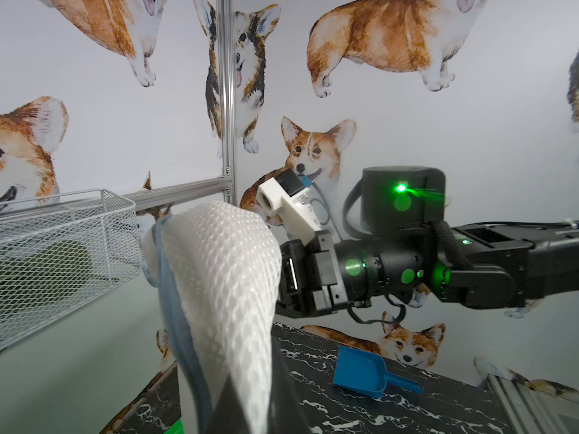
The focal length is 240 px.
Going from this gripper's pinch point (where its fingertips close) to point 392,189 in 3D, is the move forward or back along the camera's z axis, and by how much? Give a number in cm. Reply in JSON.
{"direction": "forward", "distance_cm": 16.3}

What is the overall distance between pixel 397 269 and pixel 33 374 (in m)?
0.541

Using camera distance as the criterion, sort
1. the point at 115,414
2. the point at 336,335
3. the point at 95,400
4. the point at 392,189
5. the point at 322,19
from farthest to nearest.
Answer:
the point at 336,335 → the point at 322,19 → the point at 115,414 → the point at 95,400 → the point at 392,189

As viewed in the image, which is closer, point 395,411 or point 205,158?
point 395,411

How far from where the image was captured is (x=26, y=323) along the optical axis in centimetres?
23.4

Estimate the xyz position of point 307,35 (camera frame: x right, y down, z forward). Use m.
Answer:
(0.041, -0.444, 0.636)

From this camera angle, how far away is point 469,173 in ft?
1.938

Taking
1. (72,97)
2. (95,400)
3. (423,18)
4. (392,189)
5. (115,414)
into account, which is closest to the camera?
(392,189)

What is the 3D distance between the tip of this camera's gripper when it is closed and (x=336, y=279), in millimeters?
137

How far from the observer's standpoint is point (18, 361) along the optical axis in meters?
0.315

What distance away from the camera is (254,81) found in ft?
2.313

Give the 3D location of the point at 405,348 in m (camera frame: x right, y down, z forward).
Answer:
(0.320, 0.345, 0.736)

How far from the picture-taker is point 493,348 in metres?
0.665

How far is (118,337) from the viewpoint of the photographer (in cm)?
46.9

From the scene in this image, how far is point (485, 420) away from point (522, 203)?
42.7cm

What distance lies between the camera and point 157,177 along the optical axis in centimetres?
52.4

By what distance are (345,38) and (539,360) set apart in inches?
33.05

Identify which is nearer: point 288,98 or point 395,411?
point 395,411

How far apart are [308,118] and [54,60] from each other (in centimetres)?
54.3

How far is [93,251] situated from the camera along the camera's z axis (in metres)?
0.304

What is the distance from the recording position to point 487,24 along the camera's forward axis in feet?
1.716

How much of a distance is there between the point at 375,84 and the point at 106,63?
57.7cm

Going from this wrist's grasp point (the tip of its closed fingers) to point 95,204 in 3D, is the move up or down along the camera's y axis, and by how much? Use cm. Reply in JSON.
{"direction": "up", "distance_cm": 6.9}

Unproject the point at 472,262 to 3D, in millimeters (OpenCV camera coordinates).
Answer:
(168, 40, 251)

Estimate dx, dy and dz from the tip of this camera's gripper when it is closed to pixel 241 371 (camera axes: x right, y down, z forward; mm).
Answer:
(-2, -7, -25)

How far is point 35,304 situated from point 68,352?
0.699 ft

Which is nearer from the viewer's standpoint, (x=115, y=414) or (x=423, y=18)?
(x=115, y=414)
